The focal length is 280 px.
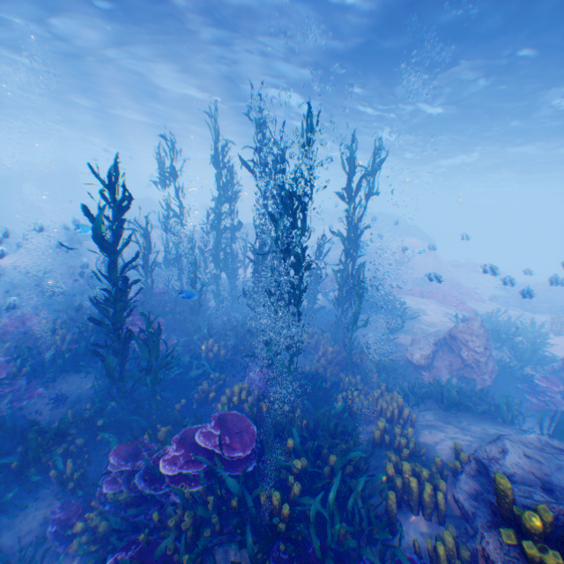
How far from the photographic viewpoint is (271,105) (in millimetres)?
19750

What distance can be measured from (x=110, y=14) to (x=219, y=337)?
13.8 meters

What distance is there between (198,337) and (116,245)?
5.33m

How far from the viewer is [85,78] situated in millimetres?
17938

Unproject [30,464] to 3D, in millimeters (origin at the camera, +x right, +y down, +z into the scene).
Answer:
(-5350, 3888, 5996)

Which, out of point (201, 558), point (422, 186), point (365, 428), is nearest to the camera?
point (201, 558)

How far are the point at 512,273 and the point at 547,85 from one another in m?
31.0

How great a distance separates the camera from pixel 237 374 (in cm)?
932

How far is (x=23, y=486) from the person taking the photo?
18.5 feet

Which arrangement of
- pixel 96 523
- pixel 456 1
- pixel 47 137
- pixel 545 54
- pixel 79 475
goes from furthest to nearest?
pixel 47 137
pixel 545 54
pixel 456 1
pixel 79 475
pixel 96 523

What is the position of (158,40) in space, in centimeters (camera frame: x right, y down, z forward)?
(-573, -1116, 1305)

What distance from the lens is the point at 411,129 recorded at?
22.5 metres

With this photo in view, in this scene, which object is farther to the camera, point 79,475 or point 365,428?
point 365,428

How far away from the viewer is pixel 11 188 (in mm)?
32469

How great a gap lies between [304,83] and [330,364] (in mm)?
15455

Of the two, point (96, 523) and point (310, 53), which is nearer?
point (96, 523)

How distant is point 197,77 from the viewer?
16375 millimetres

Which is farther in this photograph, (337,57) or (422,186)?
(422,186)

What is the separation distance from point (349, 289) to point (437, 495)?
688cm

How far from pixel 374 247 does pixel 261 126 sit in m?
22.1

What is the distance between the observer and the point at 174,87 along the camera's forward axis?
1814cm

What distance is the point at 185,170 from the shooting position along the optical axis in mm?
61406

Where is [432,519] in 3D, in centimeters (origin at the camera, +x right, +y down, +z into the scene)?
(257, 407, 483)
